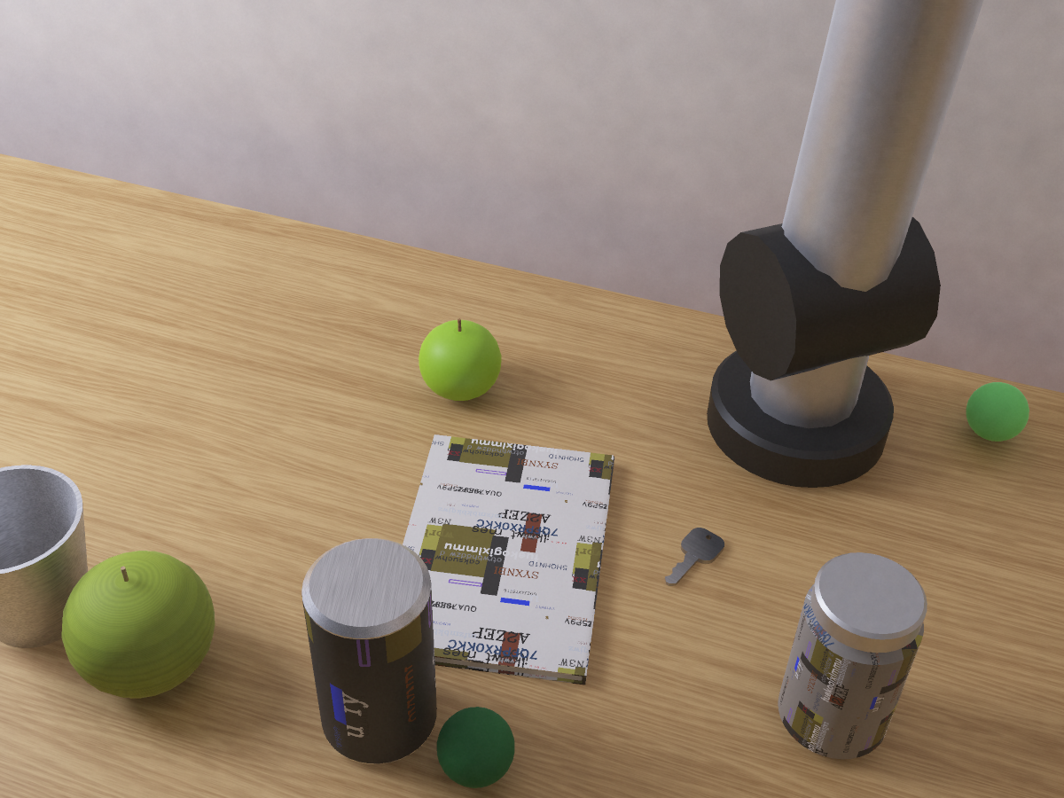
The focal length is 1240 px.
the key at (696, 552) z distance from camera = 81.2 cm
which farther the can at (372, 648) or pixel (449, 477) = pixel (449, 477)
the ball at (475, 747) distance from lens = 65.9 cm
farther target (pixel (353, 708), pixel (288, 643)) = pixel (288, 643)
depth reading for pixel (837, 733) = 68.2 cm
